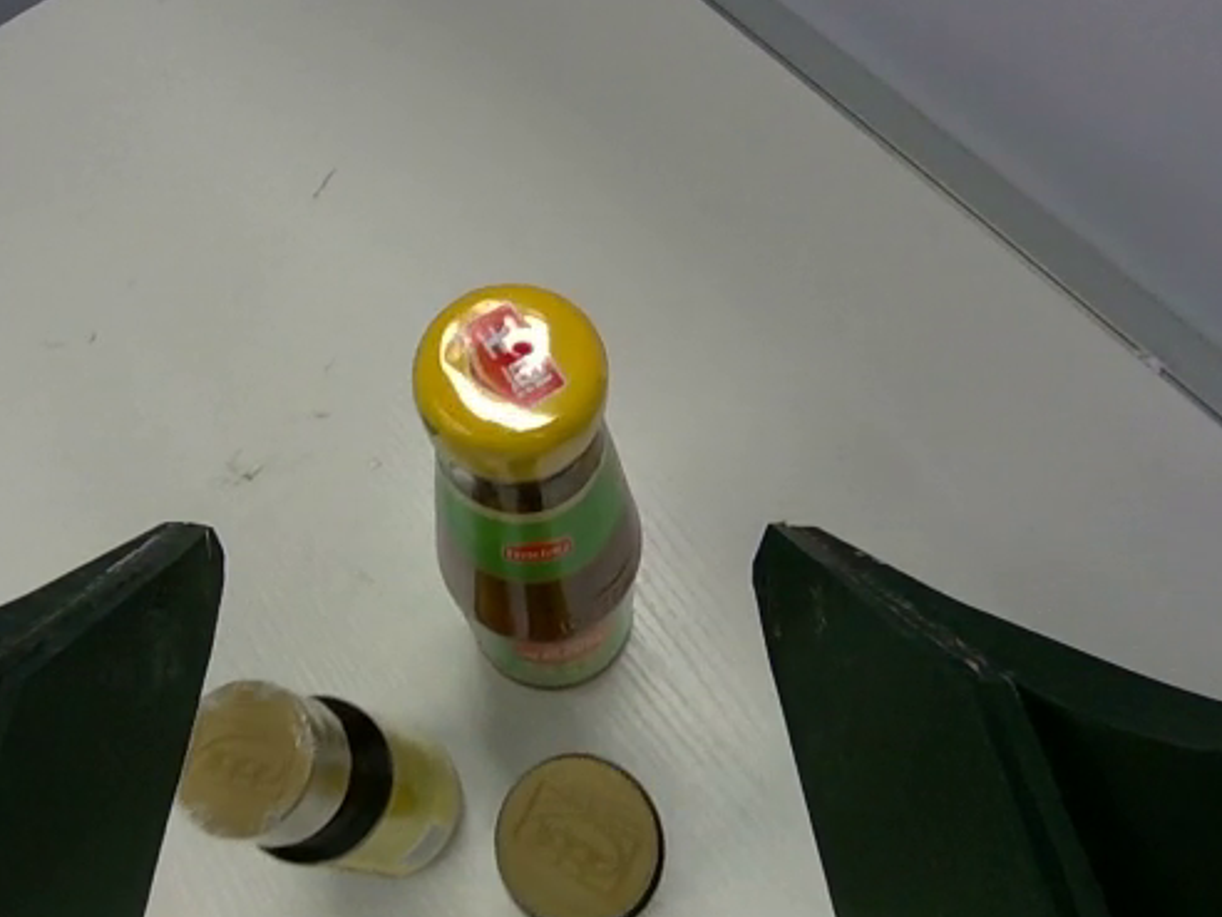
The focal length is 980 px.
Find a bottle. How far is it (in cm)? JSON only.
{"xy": [296, 774], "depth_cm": 17.4}
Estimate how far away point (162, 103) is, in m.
0.45
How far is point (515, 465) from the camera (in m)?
0.16
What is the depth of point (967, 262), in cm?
36.9
